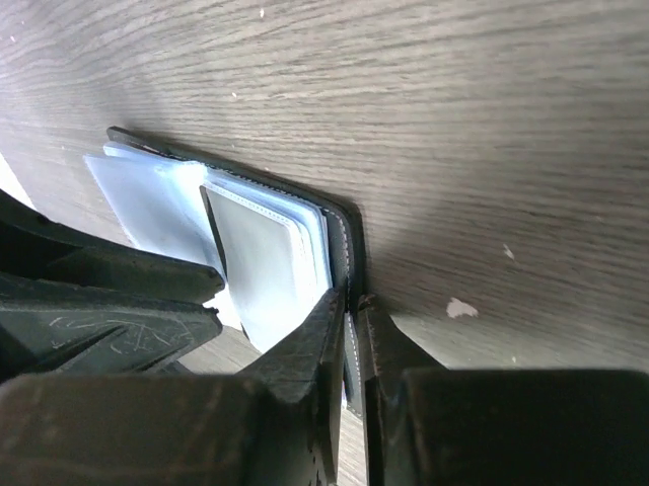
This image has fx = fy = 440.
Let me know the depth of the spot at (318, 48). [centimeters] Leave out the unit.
10.9

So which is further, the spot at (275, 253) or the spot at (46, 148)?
spot at (46, 148)

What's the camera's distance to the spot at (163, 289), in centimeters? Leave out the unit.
20.8

